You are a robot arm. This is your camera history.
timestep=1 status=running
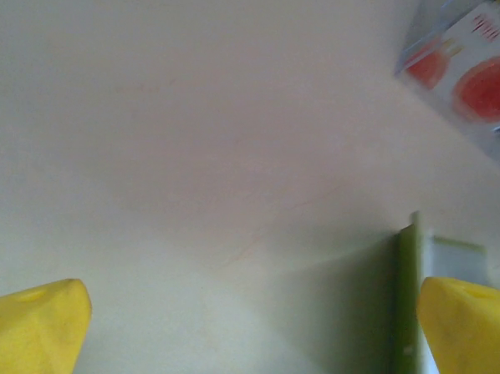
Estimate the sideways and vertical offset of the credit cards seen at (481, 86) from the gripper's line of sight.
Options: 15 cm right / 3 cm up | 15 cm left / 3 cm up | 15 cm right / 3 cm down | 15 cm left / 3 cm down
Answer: 15 cm right / 3 cm up
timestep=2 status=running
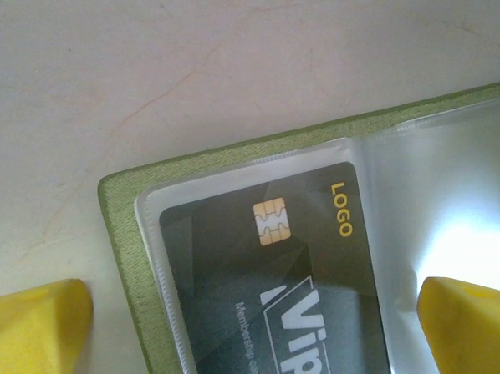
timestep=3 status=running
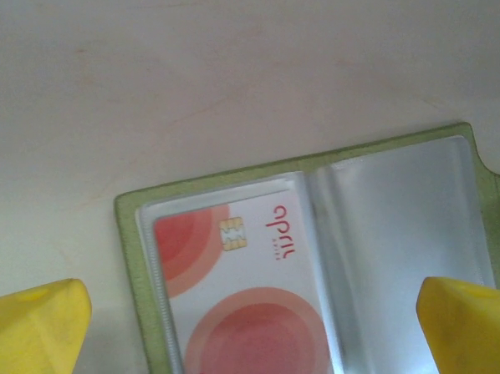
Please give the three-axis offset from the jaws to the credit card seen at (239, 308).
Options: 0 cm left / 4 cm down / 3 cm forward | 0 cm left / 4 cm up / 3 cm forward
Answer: 0 cm left / 4 cm down / 3 cm forward
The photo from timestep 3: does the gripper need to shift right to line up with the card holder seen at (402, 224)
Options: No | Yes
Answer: Yes
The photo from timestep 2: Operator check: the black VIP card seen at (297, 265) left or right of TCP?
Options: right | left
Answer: right
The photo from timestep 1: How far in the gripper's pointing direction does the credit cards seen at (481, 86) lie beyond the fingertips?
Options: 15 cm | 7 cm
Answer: 15 cm
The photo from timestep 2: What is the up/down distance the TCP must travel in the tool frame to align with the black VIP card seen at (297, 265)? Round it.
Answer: 1 cm up
